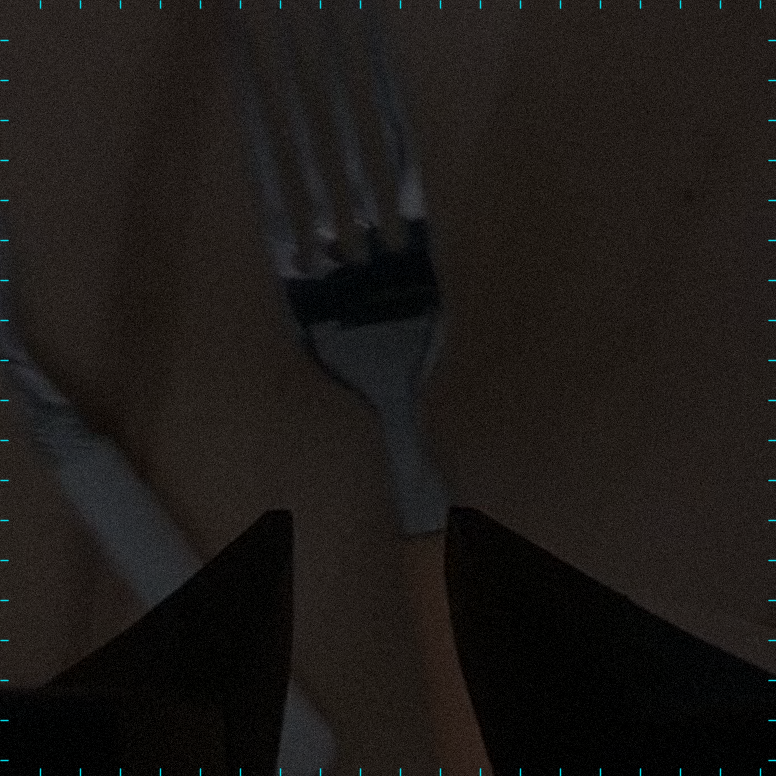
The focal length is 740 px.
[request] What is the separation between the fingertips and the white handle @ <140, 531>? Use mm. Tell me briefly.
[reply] Estimated at 53 mm.
